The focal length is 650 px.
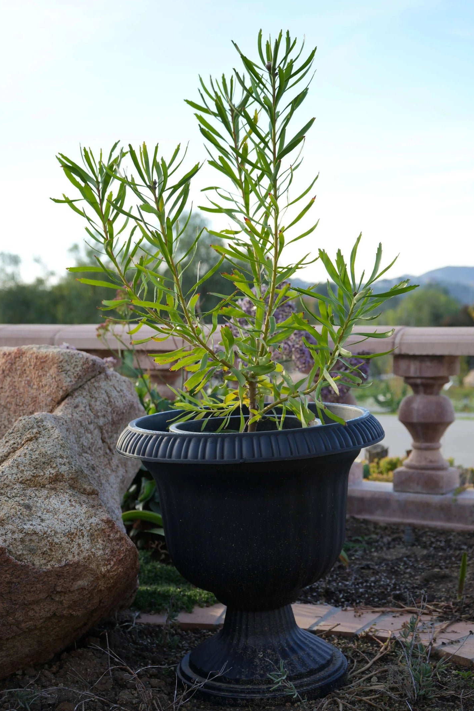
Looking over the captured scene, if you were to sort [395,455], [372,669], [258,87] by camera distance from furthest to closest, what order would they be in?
[395,455] > [372,669] > [258,87]

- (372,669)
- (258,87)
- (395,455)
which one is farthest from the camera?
(395,455)

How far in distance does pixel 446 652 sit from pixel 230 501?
0.96 meters

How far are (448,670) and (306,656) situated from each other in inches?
18.4

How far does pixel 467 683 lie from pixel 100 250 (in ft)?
5.63

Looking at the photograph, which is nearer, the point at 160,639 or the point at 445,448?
the point at 160,639

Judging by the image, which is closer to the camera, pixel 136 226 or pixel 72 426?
pixel 136 226

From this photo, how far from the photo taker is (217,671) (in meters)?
1.99

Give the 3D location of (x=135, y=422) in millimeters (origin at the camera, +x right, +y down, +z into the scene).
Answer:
(-331, 218, 2116)

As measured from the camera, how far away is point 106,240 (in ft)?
6.11

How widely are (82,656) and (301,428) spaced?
1.04 m

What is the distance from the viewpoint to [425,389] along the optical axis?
3828mm

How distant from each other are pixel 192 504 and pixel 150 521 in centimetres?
129

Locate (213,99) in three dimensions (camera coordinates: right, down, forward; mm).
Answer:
(-62, -668, 1689)

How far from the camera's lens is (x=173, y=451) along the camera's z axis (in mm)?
1780

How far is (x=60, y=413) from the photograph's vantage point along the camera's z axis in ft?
7.92

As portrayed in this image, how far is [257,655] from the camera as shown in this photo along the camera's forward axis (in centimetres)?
201

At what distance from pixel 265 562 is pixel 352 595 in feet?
3.78

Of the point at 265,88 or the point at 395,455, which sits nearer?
the point at 265,88

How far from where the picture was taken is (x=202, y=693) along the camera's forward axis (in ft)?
6.39

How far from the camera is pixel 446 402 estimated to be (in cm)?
383

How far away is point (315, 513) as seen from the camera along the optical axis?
1.91m

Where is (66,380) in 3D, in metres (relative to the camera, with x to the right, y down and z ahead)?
(-0.67, 0.10, 2.53)
